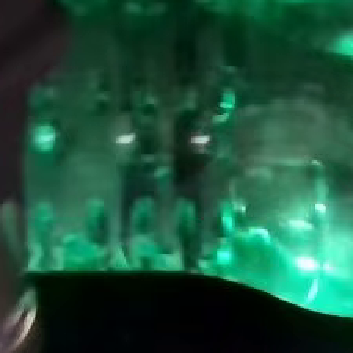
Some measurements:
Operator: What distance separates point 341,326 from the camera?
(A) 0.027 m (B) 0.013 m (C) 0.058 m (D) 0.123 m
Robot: D
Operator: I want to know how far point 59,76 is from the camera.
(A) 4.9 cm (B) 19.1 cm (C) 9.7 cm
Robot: C
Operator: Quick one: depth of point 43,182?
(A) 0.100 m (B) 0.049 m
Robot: A
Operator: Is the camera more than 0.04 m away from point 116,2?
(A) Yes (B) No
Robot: A
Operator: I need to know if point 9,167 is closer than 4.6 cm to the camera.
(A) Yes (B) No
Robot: B
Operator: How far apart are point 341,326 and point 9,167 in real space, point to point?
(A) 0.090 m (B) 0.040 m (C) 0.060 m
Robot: A
